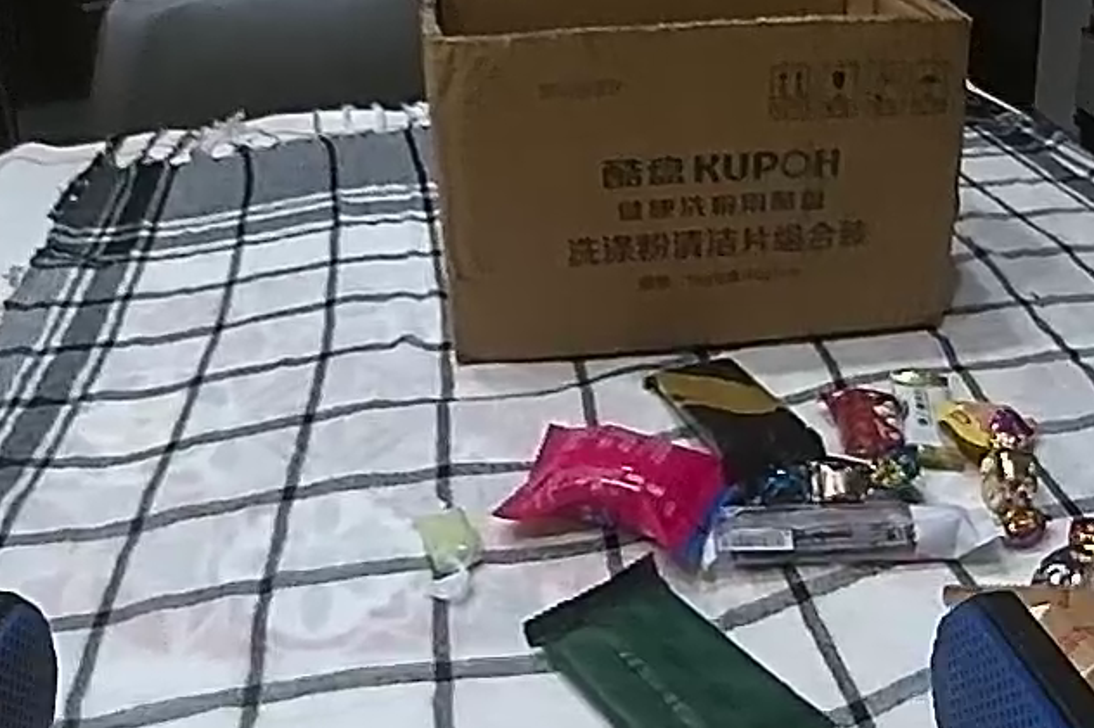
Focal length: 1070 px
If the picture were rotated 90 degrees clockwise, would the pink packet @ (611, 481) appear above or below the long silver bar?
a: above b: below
a

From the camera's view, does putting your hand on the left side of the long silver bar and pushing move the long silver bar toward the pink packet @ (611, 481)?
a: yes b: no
b

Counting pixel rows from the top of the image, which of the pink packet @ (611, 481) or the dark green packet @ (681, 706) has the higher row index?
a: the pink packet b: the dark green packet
b

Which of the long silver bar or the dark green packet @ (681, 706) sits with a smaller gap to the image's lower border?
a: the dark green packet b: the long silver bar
a

